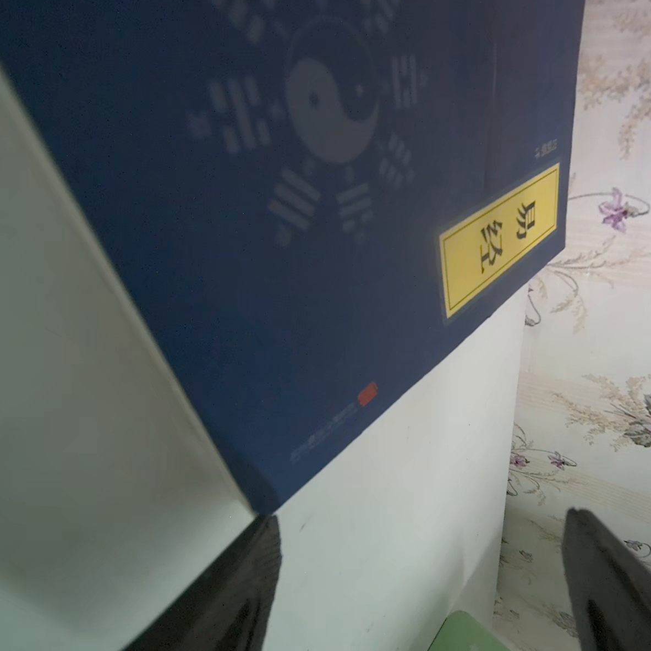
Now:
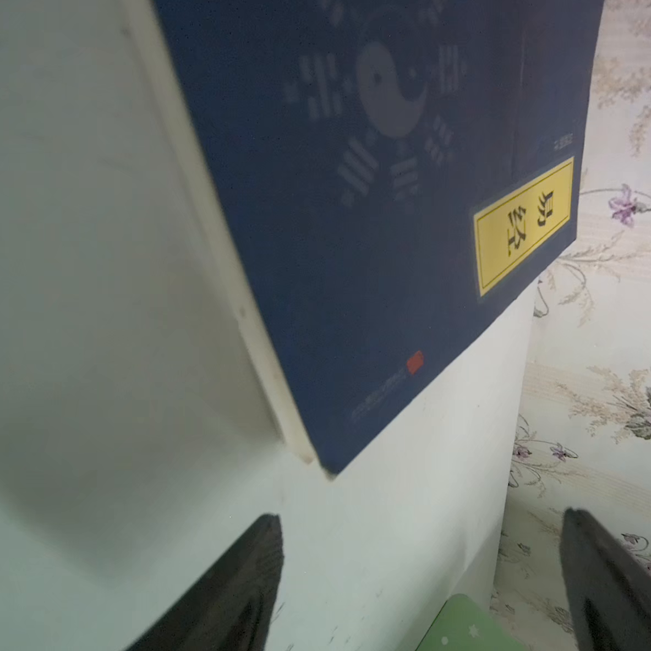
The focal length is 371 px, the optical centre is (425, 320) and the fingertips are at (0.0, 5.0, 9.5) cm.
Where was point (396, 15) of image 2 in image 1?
[334, 27]
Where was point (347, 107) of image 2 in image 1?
[276, 135]
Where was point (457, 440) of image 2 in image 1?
[447, 459]
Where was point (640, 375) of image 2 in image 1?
[637, 383]
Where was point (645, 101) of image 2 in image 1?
[633, 100]
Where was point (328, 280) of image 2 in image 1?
[263, 327]
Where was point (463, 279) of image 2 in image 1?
[426, 303]
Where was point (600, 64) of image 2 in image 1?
[584, 63]
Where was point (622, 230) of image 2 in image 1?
[613, 235]
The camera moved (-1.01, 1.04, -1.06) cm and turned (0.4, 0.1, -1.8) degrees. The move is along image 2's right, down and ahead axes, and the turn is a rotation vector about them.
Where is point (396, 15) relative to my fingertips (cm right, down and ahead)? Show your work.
Match in image 1: (334, 27)
Lens distortion: small
Without the rotation = (334, 27) rotated by (-0.4, -0.1, 1.8) degrees = (343, 28)
Disparity in x = 343 - 396 = -53 px
Pixels from centre = 343 - 425 = -82 px
Depth = (focal length * move right - pixels from centre * move ahead) / disparity = (371 * (-1.01) - (-82) * (-1.06)) / (-53) = (-374.71 - 86.92) / (-53) = -461.63 / (-53) = 8.7 cm
Right of the camera ~ -0.7 cm
Down from the camera ~ -6.7 cm
Offset = (right, down, depth) - fingertips = (-0.7, -6.7, 8.7) - (0.0, 5.0, 9.5) = (-0.7, -11.7, -0.8) cm
If I closed now, would that point be between the fingertips? no
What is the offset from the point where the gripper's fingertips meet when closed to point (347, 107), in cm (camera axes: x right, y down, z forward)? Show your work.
Match in image 1: (276, 135)
Lens distortion: small
Without the rotation = (276, 135) rotated by (-0.4, -0.1, 1.8) degrees = (282, 134)
Disparity in x = 282 - 347 = -65 px
Pixels from centre = 282 - 425 = -143 px
Depth = (focal length * move right - pixels from centre * move ahead) / disparity = (371 * (-1.01) - (-143) * (-1.06)) / (-65) = (-374.71 - 151.58) / (-65) = -526.29 / (-65) = 8.1 cm
Right of the camera ~ -1.7 cm
Down from the camera ~ -4.4 cm
Offset = (right, down, depth) - fingertips = (-1.7, -4.4, 8.1) - (0.0, 5.0, 9.5) = (-1.7, -9.4, -1.4) cm
If I closed now, would that point be between the fingertips? no
